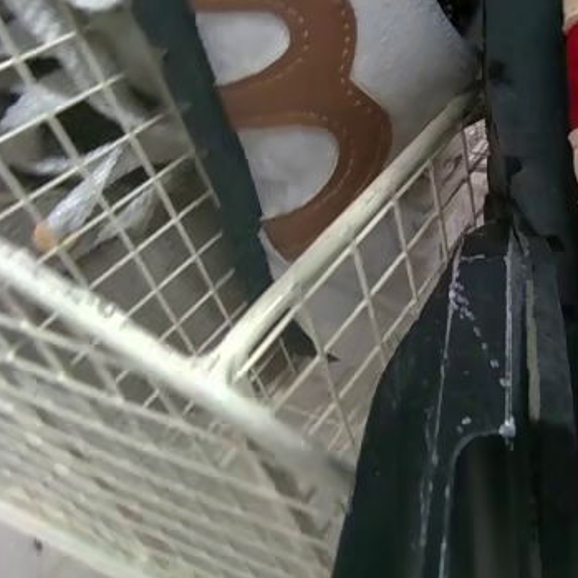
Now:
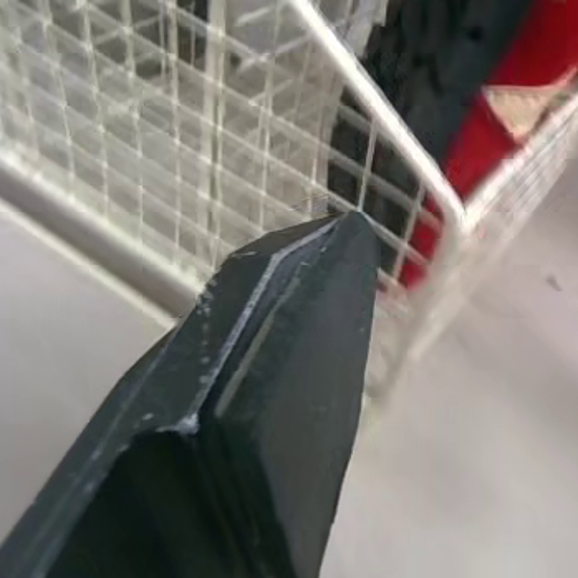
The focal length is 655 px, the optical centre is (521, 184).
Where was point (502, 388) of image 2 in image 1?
out of view
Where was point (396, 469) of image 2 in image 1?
out of view
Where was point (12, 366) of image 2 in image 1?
out of view
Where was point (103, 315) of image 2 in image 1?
out of view
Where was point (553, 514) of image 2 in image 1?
out of view
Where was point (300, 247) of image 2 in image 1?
on the gripper
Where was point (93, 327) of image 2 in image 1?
out of view
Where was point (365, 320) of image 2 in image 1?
on the gripper
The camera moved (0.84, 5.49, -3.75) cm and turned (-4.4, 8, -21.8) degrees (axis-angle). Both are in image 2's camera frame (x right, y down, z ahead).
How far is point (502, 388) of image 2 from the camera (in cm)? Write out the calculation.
Same point in image 1: out of view, so can't triangulate
Depth by eye ≈ 20.7 cm
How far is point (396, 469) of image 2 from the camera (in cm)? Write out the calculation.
Same point in image 1: out of view, so can't triangulate
Depth by eye ≈ 17.5 cm
